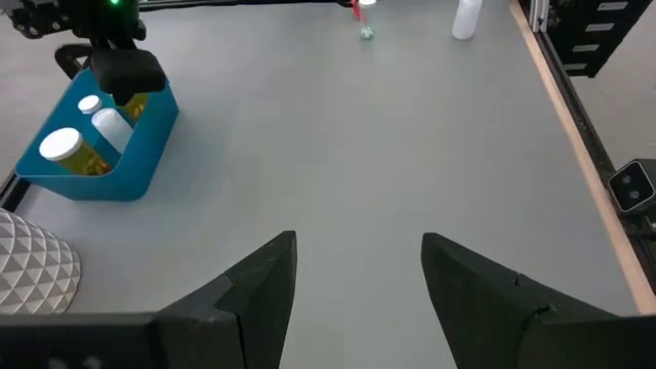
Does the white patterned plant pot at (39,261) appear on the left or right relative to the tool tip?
left
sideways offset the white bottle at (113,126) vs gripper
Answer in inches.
11.2 inches left
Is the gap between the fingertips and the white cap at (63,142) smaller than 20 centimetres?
no
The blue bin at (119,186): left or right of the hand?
left
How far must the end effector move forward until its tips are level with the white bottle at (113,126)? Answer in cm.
31.8 centimetres
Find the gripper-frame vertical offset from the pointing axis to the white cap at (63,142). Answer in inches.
1.1 inches down
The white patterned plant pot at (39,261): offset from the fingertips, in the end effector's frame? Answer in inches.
11.4 inches left, then 4.7 inches down, then 6.9 inches forward
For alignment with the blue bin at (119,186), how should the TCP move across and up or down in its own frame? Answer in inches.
10.1 inches left, then 2.9 inches down
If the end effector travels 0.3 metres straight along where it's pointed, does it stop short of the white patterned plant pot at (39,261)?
no
